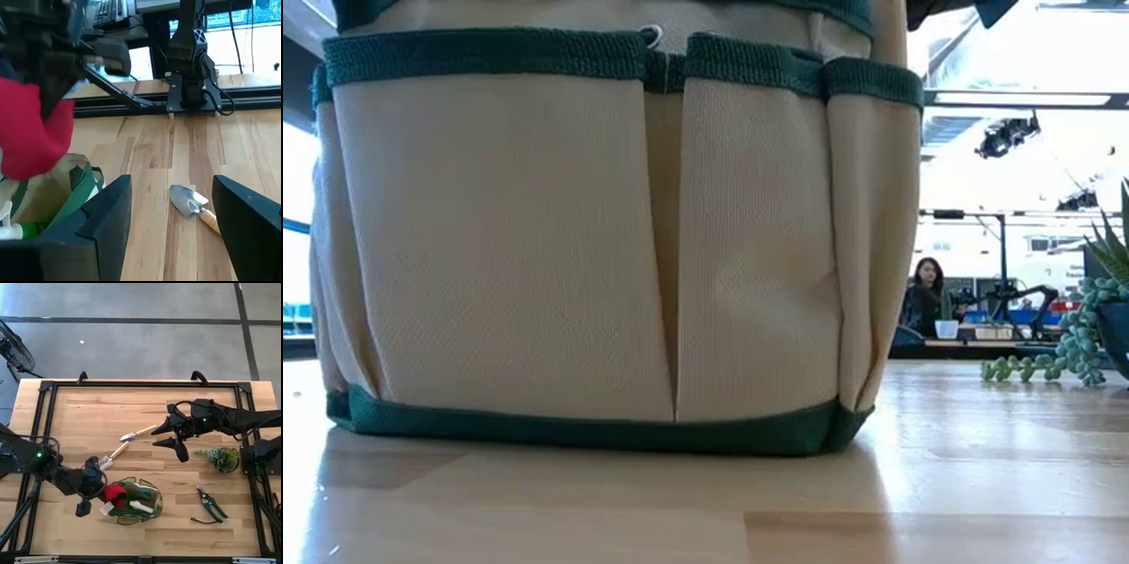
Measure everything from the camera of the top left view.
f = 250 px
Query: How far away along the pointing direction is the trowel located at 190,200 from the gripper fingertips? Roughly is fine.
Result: 25 centimetres more.
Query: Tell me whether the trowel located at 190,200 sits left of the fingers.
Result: No.
